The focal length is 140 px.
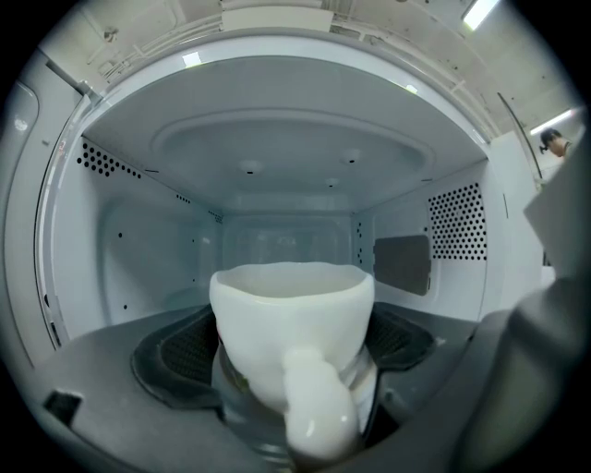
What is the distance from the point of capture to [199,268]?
0.687ft

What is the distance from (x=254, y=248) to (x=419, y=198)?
0.281m

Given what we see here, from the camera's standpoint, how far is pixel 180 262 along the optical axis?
162 mm

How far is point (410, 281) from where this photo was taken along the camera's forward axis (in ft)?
0.465

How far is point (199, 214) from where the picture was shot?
199mm

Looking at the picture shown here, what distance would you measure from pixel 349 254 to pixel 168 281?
0.322m

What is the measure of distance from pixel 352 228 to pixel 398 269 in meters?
0.146

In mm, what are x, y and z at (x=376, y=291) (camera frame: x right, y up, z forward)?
(137, -92, 207)

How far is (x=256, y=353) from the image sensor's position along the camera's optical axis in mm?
50

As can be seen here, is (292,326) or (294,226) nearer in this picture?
(292,326)

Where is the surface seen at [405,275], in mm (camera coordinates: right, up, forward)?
(144, -51, 151)

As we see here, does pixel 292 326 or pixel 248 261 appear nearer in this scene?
pixel 292 326

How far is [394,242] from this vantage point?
0.176 meters

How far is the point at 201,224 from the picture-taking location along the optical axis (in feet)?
0.691

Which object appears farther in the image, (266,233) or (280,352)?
(266,233)

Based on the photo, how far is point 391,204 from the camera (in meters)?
0.183

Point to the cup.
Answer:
[288, 310]

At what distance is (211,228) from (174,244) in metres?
0.096
